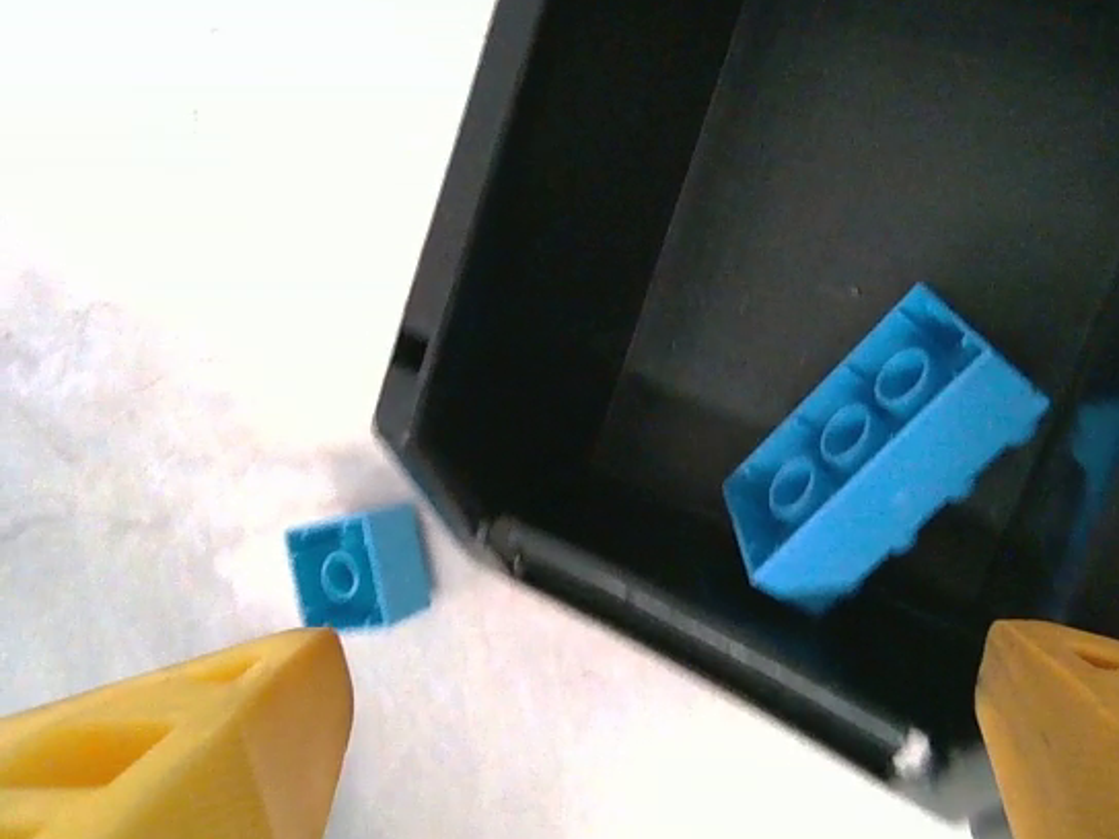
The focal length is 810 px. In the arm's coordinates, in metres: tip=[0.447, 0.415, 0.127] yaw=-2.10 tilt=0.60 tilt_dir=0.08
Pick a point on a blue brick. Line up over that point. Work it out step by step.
Blue brick: at (893, 441)
Going straight down, the gripper lands at: (788, 557)
Offset right in the picture ≈ 0.020 m
Offset up in the picture ≈ 0.022 m
Picture right, in the arm's axes = (cos(yaw), sin(yaw)) = (cos(-2.10), sin(-2.10)) = (-0.505, -0.863)
Picture up, in the arm's axes = (-sin(yaw), cos(yaw)) = (0.863, -0.505)
Move = offset right · picture right + offset up · picture up = 0.020 · (-0.505, -0.863) + 0.022 · (0.863, -0.505) = (0.009, -0.028) m
New position = tip + move = (0.447, 0.415) + (0.009, -0.028) = (0.456, 0.387) m
Distance to move = √(0.009² + (-0.028)²) = 0.029 m
Already lined up (within 0.02 m)? 0.029 ≥ 0.02, so no
